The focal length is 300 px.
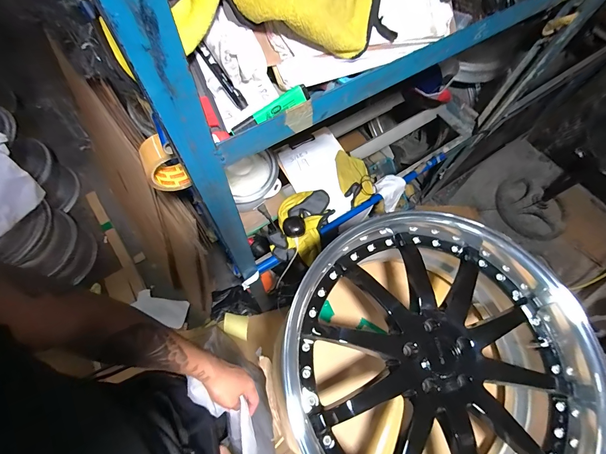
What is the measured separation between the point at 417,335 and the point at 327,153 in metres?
0.706

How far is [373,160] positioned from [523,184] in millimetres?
982

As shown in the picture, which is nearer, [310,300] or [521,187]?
[310,300]

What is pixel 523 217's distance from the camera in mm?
1910

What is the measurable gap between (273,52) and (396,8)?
207 millimetres

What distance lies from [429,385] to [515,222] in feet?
6.114

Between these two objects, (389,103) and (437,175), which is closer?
(389,103)

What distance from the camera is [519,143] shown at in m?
2.113

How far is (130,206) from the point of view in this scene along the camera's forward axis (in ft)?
4.923

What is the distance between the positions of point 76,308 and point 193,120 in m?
0.273

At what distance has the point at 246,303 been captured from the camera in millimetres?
1491

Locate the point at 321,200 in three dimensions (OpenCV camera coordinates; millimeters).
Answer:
(61, -87, 986)

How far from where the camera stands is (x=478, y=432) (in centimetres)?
64.6

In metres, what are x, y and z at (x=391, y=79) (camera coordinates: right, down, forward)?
(0.141, -0.236, 0.482)

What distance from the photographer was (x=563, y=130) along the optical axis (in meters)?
1.976

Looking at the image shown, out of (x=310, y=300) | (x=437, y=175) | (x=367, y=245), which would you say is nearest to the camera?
(x=310, y=300)

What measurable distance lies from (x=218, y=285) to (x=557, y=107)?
2.351 metres

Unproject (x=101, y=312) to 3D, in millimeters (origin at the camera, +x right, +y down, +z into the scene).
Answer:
(-268, 114, 400)

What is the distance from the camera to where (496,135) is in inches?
68.62

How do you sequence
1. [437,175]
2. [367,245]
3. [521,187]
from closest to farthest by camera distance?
1. [367,245]
2. [437,175]
3. [521,187]

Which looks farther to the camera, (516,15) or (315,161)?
(315,161)

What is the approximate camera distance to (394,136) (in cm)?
116.2

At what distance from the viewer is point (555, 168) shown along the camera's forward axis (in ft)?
6.925
